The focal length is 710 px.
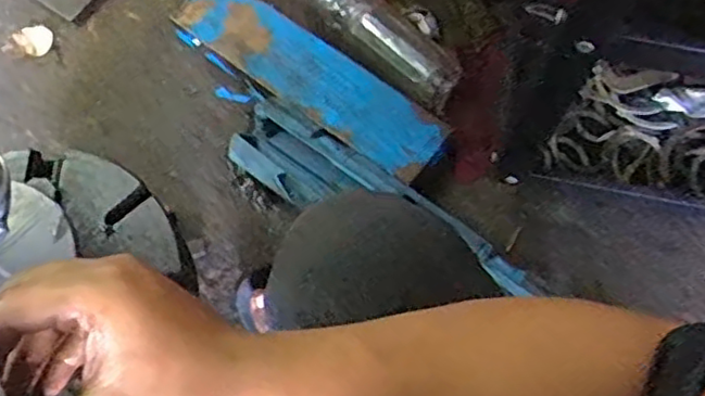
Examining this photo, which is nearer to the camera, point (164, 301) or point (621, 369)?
point (164, 301)

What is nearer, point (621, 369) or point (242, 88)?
point (621, 369)

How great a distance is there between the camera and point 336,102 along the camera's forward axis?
0.953m

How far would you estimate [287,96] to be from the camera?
0.961 metres

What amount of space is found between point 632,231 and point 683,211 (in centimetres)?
7.1

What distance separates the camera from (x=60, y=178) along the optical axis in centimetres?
71.9

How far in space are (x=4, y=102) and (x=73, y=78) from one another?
0.318 ft

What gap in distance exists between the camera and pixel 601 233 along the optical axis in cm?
97.5

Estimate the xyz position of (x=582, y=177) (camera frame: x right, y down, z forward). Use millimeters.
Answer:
(295, -28, 925)

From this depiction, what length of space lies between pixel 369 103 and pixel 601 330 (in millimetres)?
596

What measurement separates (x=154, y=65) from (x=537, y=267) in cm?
62.2

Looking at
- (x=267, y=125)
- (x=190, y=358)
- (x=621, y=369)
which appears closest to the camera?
(x=190, y=358)

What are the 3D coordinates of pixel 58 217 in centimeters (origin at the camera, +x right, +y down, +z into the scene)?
(-25.1, 1.6, 60.3)

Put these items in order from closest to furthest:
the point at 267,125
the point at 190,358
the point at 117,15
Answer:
the point at 190,358 → the point at 267,125 → the point at 117,15

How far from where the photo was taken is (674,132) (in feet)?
3.107

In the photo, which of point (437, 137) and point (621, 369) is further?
point (437, 137)

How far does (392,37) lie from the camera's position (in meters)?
0.959

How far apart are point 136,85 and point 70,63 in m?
0.103

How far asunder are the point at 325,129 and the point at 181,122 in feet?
0.692

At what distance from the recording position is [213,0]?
0.990 m

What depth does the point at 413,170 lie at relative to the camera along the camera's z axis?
0.942 meters

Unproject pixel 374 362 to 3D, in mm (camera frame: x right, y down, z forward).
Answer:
(10, 77, 340)

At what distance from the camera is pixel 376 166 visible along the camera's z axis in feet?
2.973
